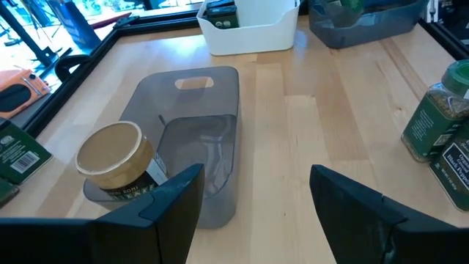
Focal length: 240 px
Q1. Which side of the image would the tan-lidded jar at pixel <114, 160> move toward on its way to the green-lidded jar at pixel <442, 111>, the left or the right?
A1. right

Q2. Measured directly from the gripper's fingertips, is the green lid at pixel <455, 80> at most 9.2 centimeters away? Yes or no?
A2. no

Q3. In the image, does the tan-lidded jar at pixel <114, 160> appear up or down from the green-lidded jar at pixel <442, 111>?
A3. down

Q4. Would the fingertips end up beyond the tan-lidded jar at pixel <114, 160> if the gripper moved forward exactly 5 centimeters? Yes or no?
A4. no

